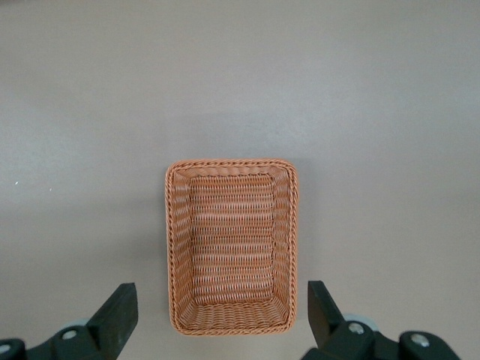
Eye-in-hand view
[request] What's the along-axis gap between the gripper tips and the basket at pixel (231, 247), in inches?
[reply] 16.4 in
